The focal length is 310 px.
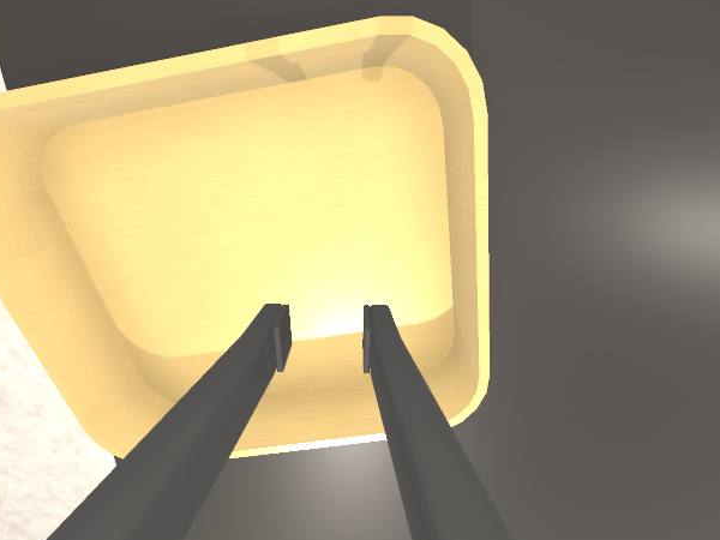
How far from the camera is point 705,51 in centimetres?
18.5

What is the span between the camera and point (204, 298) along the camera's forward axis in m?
0.23

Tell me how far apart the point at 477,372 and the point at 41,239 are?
0.972ft

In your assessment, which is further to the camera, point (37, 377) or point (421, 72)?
point (37, 377)

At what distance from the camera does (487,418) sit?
0.934ft

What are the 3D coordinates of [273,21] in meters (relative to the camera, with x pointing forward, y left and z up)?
(0.175, 0.050, 0.143)

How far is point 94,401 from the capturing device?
8.42 inches

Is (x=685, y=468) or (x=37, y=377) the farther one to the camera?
(x=37, y=377)

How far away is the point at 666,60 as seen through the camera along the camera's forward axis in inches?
7.34

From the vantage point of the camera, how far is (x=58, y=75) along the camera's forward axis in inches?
7.15

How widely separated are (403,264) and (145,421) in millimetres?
240

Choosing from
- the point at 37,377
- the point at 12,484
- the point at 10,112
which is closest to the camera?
the point at 10,112

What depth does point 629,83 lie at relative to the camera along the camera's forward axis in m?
0.19

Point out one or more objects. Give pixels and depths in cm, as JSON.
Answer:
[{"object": "bin", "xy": [240, 219], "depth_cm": 21.2}]

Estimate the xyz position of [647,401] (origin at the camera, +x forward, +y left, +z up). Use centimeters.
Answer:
(28.0, -25.8, -11.8)

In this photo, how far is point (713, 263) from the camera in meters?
0.23

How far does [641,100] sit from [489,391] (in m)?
0.23

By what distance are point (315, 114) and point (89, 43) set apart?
0.446ft
